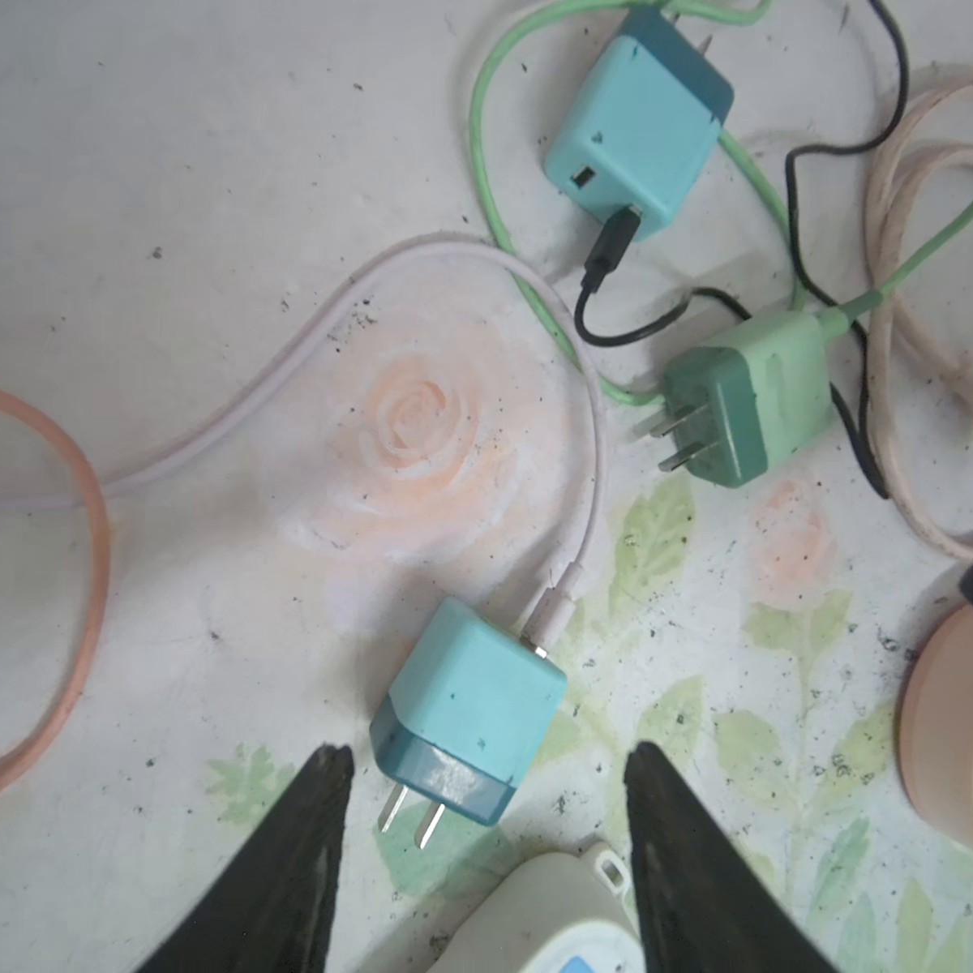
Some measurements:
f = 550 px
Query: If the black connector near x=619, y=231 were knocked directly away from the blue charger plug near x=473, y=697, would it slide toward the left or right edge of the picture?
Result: Right.
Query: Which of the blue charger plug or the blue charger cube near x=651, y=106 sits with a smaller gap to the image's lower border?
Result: The blue charger plug.
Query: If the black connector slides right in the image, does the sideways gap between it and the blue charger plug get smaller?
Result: No.
